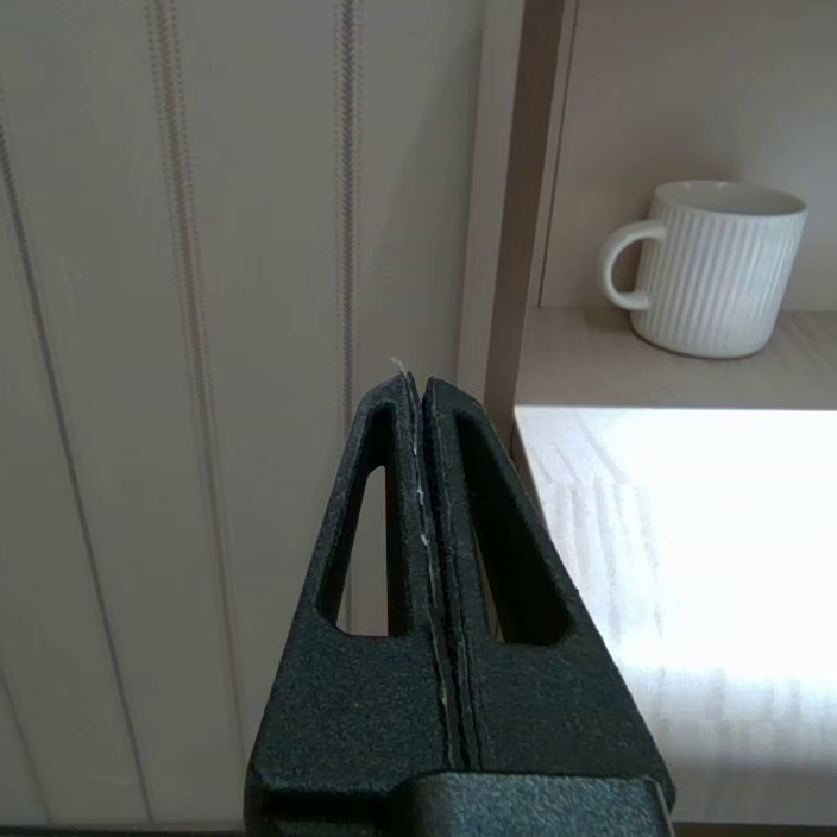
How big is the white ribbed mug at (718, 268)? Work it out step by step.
Physical span ≈ 10.5 cm
Endpoints: (609, 237), (785, 288)
Span in pixels = √((785 - 609)² + (288 - 237)²) = 183 px
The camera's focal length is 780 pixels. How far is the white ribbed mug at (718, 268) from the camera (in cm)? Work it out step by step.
Depth = focal length × physical span / span in pixels = 780 × 10.5 / 183 = 44.8 cm
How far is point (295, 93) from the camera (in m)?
0.494
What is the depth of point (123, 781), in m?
0.768
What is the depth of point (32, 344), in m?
0.570
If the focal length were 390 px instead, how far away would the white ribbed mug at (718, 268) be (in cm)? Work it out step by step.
Depth = focal length × physical span / span in pixels = 390 × 10.5 / 183 = 22.4 cm
